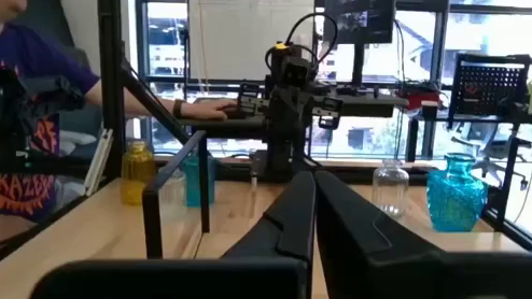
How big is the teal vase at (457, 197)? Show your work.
Real size ≈ 12.3 cm
Edge pixels: (457, 154), (457, 231)
Size in the image = 231 - 154 = 77 px
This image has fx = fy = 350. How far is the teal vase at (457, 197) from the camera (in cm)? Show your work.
Distance = focal length · real size / size in the image = 350 · 12.3 / 77 = 55.9 cm
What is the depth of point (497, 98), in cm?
250.7
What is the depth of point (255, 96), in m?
0.618
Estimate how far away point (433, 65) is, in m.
3.677
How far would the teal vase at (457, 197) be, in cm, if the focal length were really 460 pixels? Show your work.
Distance = focal length · real size / size in the image = 460 · 12.3 / 77 = 73.5 cm
